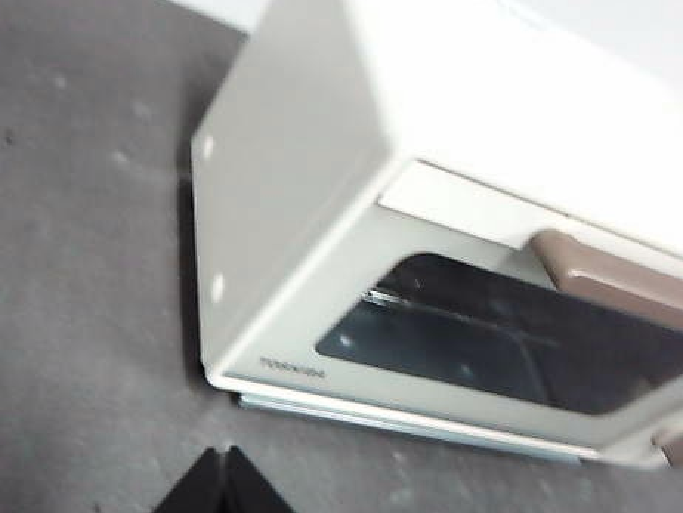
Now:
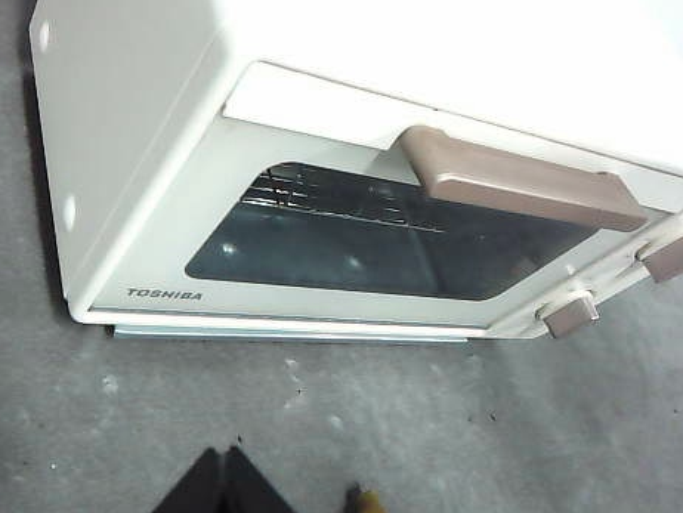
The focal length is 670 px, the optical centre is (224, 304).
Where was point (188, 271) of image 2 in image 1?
[318, 348]
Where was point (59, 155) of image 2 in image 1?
[210, 241]
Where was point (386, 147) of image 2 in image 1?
[519, 246]
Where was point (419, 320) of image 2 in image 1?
[530, 430]
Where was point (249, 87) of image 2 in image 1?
[405, 182]
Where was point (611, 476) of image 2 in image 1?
out of view
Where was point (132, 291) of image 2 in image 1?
[264, 361]
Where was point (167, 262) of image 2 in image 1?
[301, 337]
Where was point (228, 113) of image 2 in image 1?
[384, 202]
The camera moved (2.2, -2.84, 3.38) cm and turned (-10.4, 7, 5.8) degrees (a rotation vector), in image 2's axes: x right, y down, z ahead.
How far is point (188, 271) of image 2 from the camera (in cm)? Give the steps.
Same point in image 1: (318, 348)
Lens distortion: small
With the camera's turn undone = (318, 348) rotated by (10.4, -7, -5.8) degrees = (234, 221)
Shift in y = 221 - 271 = -50 px
Pixels from centre = 221 - 304 = -83 px
Depth = (focal length × move down - pixels from centre × move ahead) / shift = (670 × (-2.84) - (-83) × 3.38) / (-50) = (-1902.8 - (-280.54)) / (-50) = -1622.26 / (-50) = 32.4 cm
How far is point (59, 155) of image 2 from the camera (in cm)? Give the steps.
Same point in image 1: (210, 241)
Lens distortion: small
With the camera's turn undone = (210, 241) rotated by (10.4, -7, -5.8) degrees = (112, 120)
Shift in x = 112 - 59 = 53 px
Pixels from centre = 112 - 224 = -112 px
Depth = (focal length × move right - pixels from centre × move ahead) / shift = (670 × 2.2 - (-112) × 3.38) / 53 = (1474 - (-378.56)) / 53 = 1852.56 / 53 = 35.0 cm
